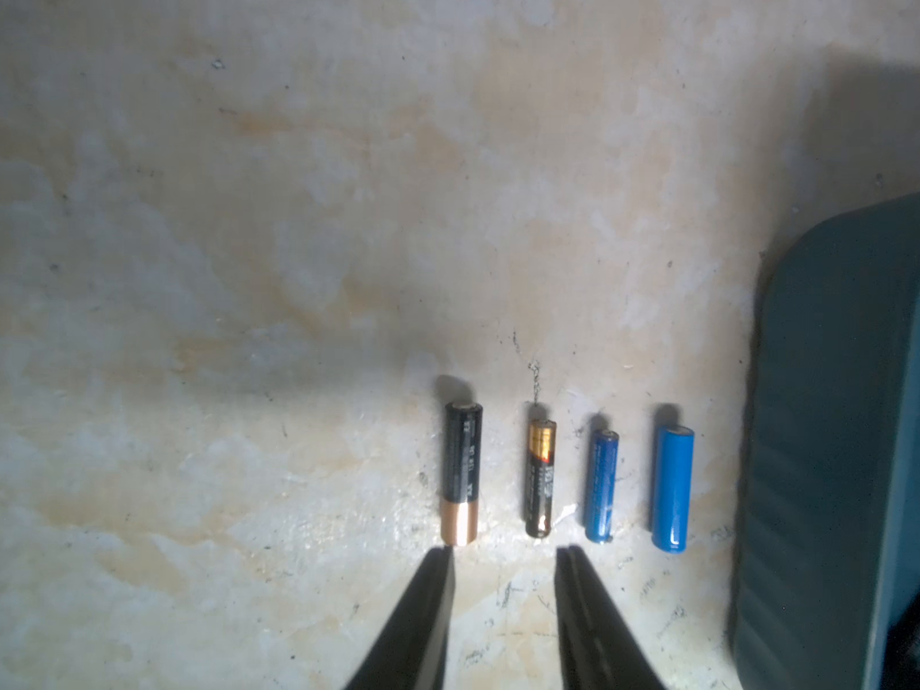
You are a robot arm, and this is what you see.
Prompt: What left/right and up/down correction puts the black-and-gold battery located at (x=465, y=413) dead ahead of the jaws? A rough figure will do. Use a full sentence.
Response: Centering the claw on the black-and-gold battery located at (x=465, y=413) means moving it 2 cm left and 1 cm up.

Prompt: How far is the thicker blue battery located at (x=675, y=437) laterally from where the fingertips are? A rough figure will do. Use a full sentence.
Response: Laterally, the thicker blue battery located at (x=675, y=437) lies away from the gripper tips by 6 cm right.

Prompt: What's the depth to the thicker blue battery located at (x=675, y=437)? A rough figure will do. Use a full sentence.
Response: In camera coordinates, the thicker blue battery located at (x=675, y=437) has a depth of 16 cm.

Prompt: Along the approach vector, what's the offset from the TCP to the black-and-gold battery located at (x=465, y=413)? A rough figure will do. Use a full sentence.
Response: The axial distance from the jaws to the black-and-gold battery located at (x=465, y=413) is 5 cm.

